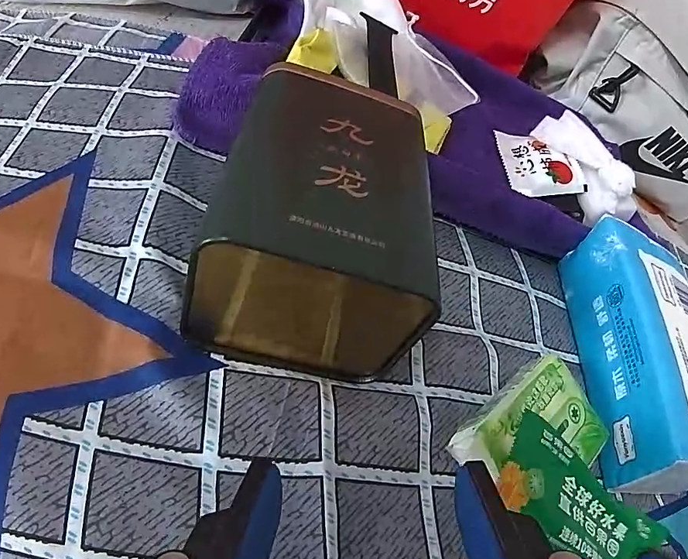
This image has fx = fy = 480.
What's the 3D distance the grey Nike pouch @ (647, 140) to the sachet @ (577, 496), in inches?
Estimated: 16.7 in.
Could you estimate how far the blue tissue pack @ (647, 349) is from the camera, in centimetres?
20.6 cm, roughly.
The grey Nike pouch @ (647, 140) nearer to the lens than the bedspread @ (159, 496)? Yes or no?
No.
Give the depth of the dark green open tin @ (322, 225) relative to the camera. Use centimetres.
14.5 cm or so.
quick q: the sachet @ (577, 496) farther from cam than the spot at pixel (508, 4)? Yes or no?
No.
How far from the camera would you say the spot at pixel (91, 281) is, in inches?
Maybe 6.7 in.
